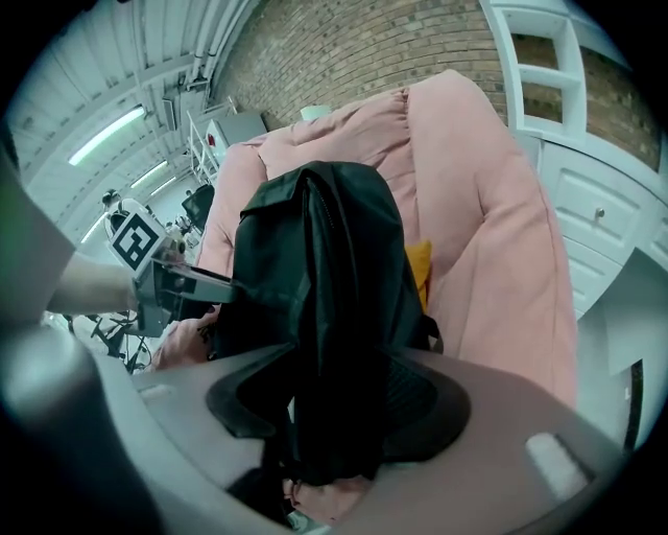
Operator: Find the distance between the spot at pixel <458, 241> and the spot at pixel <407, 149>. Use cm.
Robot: 19.4 centimeters
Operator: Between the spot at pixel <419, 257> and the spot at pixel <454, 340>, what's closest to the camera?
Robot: The spot at pixel <454, 340>
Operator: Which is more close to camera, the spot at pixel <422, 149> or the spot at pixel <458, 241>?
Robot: The spot at pixel <458, 241>
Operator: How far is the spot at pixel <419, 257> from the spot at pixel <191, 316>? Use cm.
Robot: 34.4 centimeters
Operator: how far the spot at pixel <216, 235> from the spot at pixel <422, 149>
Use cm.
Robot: 46.5 centimeters
